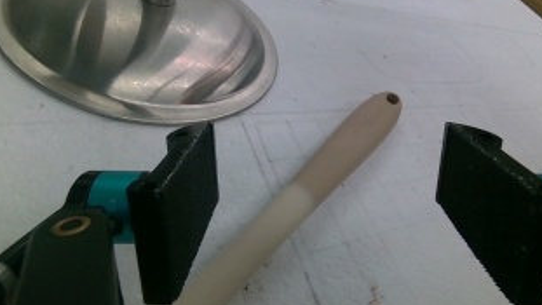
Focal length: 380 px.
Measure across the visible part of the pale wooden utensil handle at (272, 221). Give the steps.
Physical span ≈ 1.3 cm
Edges: (262, 211), (287, 235)
Span in the image = √((287 - 262)² + (235 - 211)²) = 35 px
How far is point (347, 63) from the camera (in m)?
0.27
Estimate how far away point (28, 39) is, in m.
0.16
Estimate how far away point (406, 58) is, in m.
0.31
